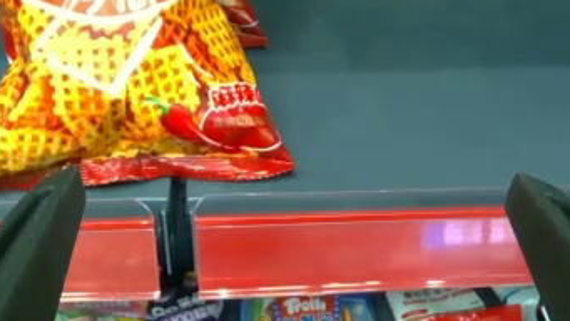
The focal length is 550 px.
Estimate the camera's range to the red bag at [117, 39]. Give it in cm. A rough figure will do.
23 cm.
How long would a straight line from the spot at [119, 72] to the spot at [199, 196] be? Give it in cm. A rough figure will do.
6 cm.
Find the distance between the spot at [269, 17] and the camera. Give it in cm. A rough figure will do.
39 cm.
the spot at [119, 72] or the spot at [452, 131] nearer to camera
The spot at [119, 72].
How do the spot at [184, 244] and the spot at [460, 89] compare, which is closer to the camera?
The spot at [184, 244].
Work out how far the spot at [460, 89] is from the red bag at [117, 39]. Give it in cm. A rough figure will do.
20 cm.
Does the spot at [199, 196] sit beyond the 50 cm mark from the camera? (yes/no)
No.
